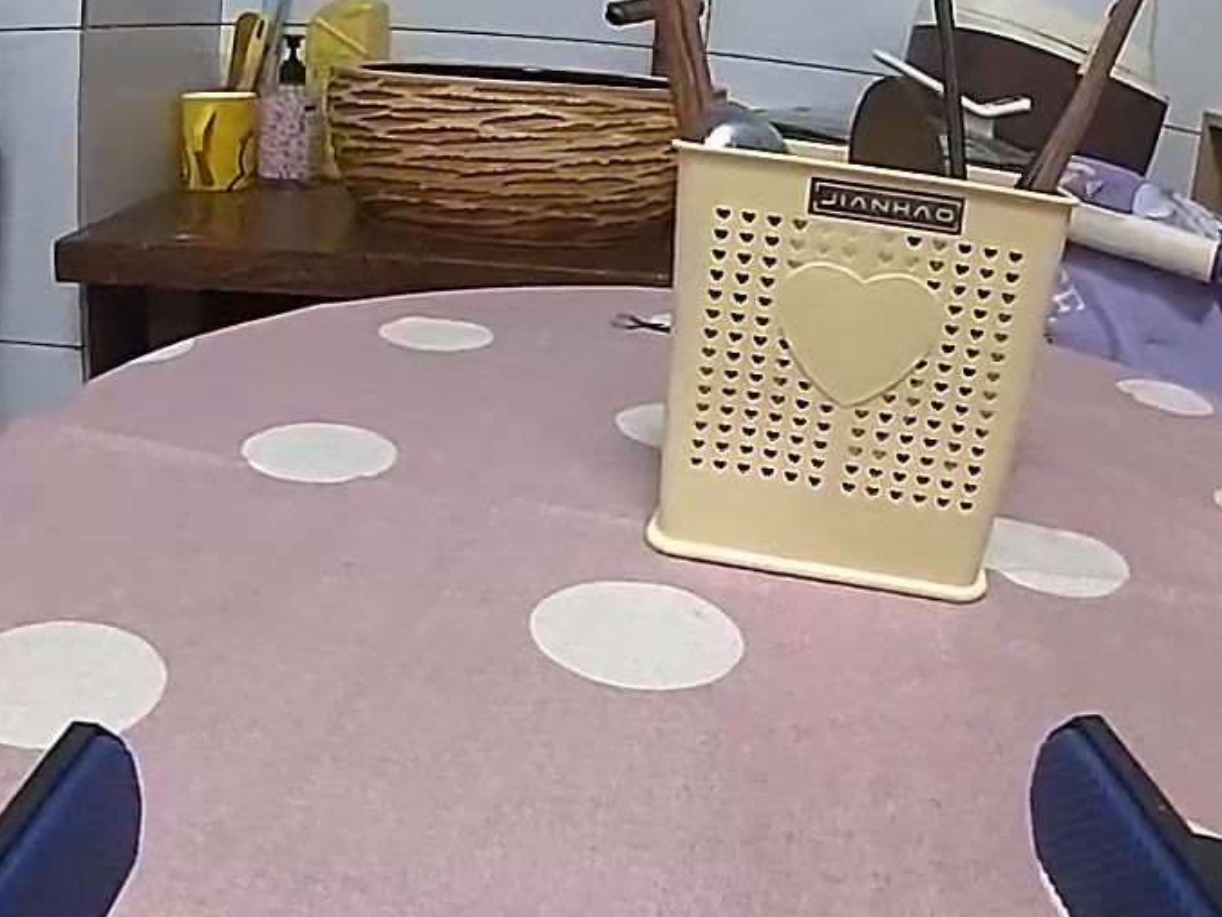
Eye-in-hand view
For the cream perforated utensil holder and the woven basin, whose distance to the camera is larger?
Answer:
The woven basin.
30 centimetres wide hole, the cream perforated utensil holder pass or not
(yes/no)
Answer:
Yes.
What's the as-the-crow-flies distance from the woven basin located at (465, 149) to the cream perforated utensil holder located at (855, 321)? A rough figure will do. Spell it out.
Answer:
Fifty-nine centimetres.
